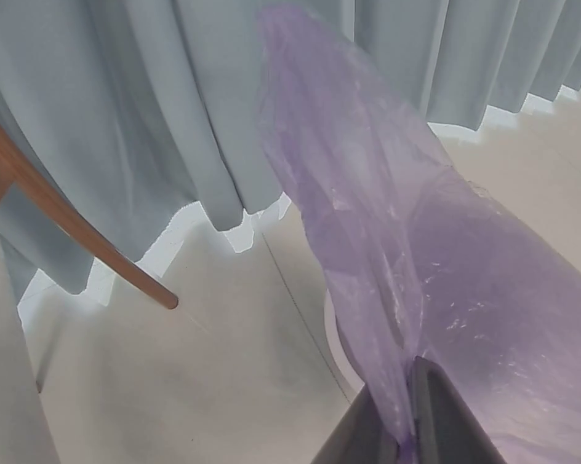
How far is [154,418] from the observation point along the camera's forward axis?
0.493m

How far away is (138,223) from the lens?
22.50 inches

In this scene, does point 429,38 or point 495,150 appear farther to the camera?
point 495,150

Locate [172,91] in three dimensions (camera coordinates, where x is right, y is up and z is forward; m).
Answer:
(-0.152, 0.165, 0.377)

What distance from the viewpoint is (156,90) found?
372mm

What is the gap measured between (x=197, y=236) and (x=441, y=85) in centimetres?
61.7

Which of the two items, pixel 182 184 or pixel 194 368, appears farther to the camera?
pixel 182 184

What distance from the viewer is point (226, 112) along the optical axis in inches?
17.51

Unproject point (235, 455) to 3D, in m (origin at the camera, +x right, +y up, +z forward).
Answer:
(-0.102, -0.331, 0.446)

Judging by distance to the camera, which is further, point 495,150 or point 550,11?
point 495,150

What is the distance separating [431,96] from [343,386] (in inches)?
24.89

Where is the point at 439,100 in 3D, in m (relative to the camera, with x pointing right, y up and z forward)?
(0.330, 0.307, 0.640)

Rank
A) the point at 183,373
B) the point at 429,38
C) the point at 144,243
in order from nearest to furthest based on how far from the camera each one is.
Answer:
the point at 429,38 < the point at 183,373 < the point at 144,243

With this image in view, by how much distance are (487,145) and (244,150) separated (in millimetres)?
592

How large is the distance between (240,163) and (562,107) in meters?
0.998

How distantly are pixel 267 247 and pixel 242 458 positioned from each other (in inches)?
14.19

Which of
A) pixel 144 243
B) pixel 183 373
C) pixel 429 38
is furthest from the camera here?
pixel 144 243

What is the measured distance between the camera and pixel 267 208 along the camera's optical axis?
25.82 inches

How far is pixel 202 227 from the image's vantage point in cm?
67.8

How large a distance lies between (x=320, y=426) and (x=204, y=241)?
0.397 meters

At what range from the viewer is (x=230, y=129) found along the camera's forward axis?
47.1 cm

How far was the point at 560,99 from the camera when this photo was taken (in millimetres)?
742

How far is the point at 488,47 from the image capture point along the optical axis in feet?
1.634
